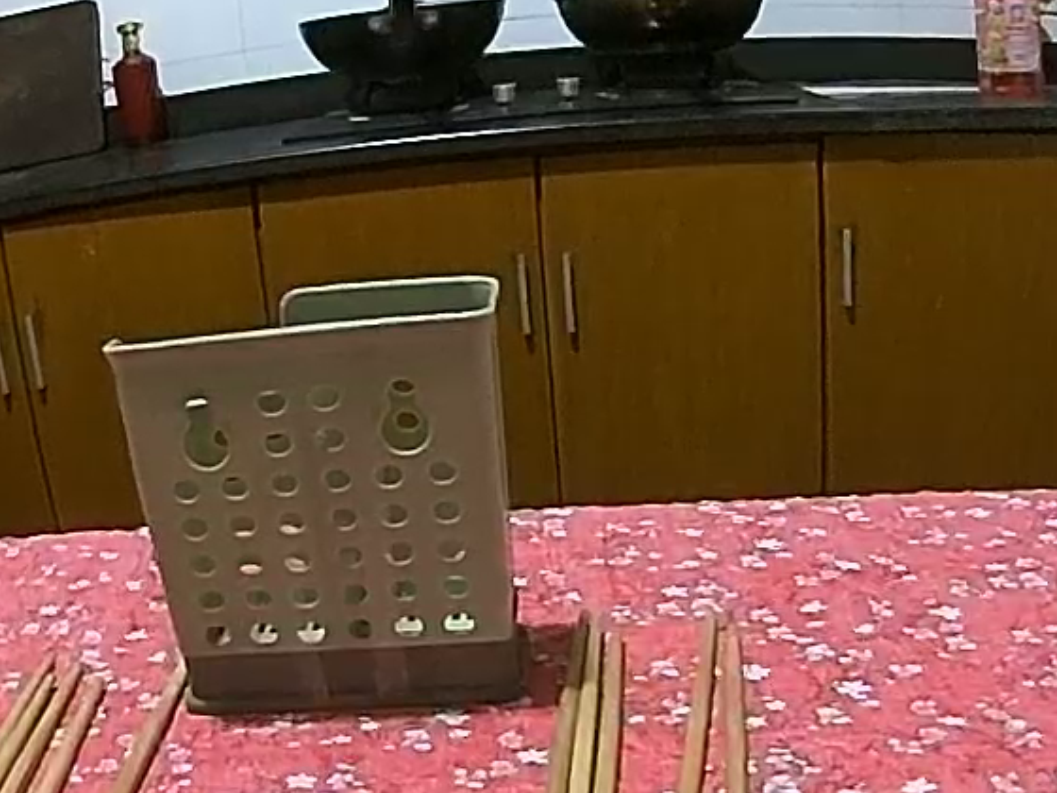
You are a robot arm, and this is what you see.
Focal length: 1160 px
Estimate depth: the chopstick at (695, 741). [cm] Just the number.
38.0

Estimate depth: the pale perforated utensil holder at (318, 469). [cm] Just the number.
38.5

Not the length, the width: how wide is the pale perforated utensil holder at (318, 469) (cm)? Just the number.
13.0

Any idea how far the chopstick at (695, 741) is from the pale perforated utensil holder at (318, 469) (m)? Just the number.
0.156

